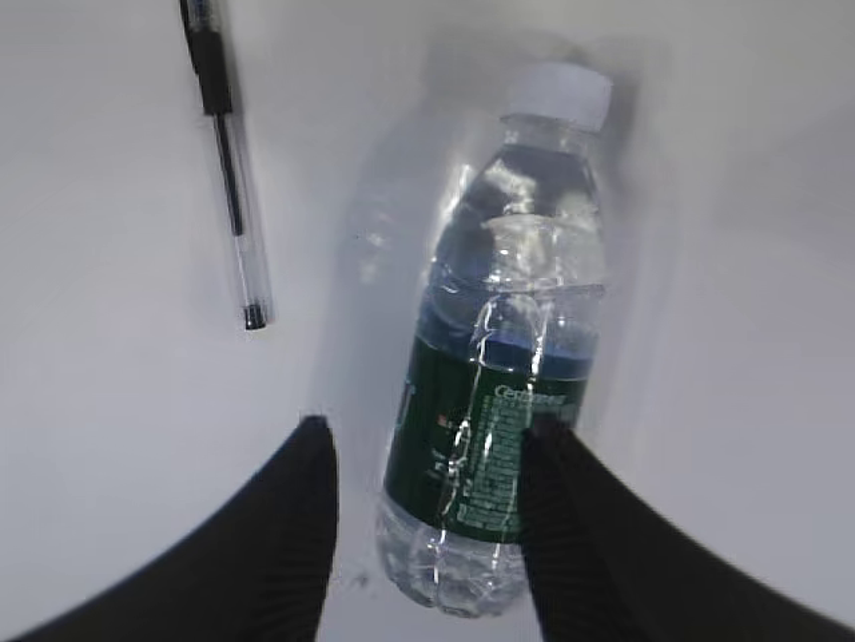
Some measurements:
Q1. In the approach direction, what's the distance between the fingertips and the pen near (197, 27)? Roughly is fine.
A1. Around 16cm

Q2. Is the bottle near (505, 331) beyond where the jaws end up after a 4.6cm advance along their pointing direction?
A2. Yes

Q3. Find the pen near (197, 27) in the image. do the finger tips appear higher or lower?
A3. Lower

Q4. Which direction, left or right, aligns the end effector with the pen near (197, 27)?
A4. Left

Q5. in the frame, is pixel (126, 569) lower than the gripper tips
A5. Yes

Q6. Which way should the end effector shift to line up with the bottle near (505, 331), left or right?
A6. Right

